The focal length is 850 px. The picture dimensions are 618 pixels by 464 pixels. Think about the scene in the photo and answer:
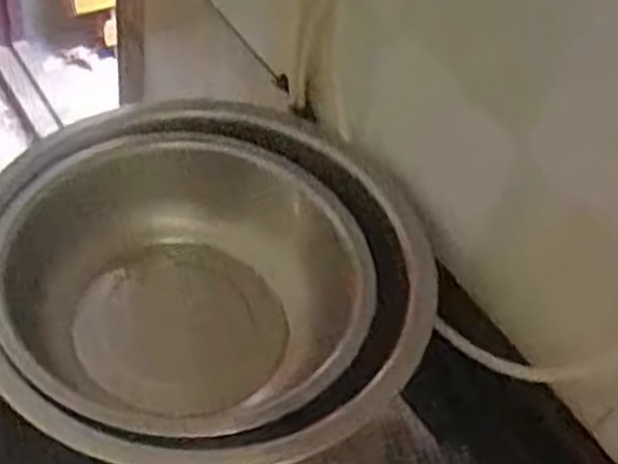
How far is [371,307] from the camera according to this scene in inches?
24.21

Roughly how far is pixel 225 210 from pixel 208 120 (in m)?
0.076

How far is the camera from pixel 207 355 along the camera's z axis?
69.8 centimetres

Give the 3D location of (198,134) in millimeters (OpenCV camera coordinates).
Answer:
(-93, -81, 707)

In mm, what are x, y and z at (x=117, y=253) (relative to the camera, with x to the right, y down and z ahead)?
(-164, 18, 712)

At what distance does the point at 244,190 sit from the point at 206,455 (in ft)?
0.851

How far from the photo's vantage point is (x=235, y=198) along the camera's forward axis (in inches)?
28.16

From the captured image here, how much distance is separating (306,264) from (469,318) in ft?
0.461

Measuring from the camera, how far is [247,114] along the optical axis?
2.312ft

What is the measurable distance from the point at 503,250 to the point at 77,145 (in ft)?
1.131

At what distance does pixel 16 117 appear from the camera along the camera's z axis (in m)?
1.854

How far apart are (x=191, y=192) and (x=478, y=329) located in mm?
256

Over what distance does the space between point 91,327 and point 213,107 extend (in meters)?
0.210

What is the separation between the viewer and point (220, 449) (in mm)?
527

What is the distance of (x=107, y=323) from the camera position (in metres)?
0.696

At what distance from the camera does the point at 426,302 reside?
62.8cm

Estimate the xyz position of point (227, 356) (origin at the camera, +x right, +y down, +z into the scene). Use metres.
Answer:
(-0.067, 0.103, 0.697)

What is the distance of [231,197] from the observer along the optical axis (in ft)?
2.345
